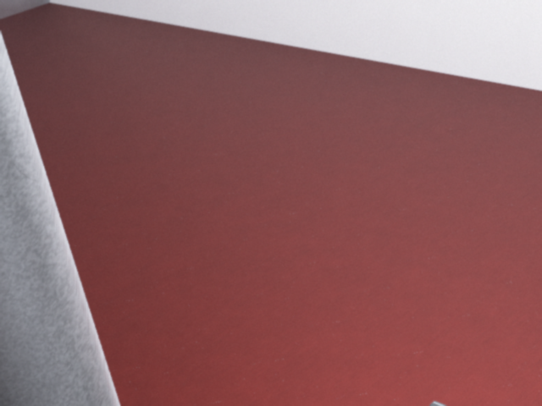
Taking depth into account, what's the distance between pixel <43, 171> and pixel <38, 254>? 2.9 cm
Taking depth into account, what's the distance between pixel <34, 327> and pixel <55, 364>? 1.4 cm
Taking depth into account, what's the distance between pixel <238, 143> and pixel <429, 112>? 59.1 cm
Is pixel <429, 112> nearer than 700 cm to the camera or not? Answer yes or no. yes
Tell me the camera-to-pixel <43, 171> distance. 37.9 cm
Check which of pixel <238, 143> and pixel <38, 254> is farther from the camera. pixel <238, 143>
